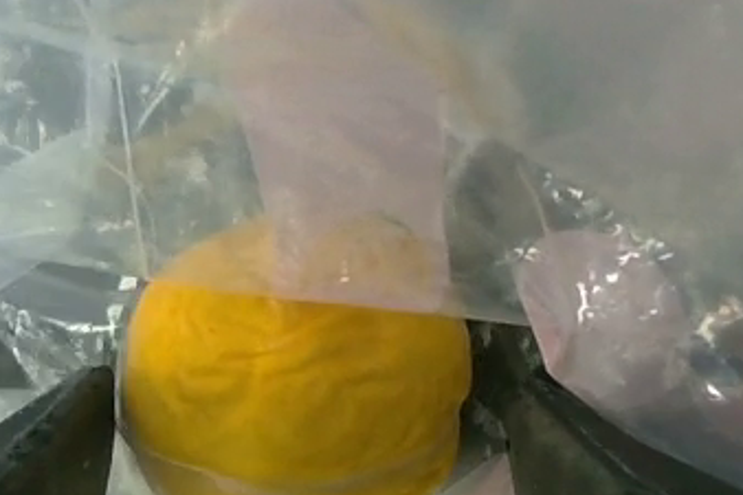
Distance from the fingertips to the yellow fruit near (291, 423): 2.7 cm.
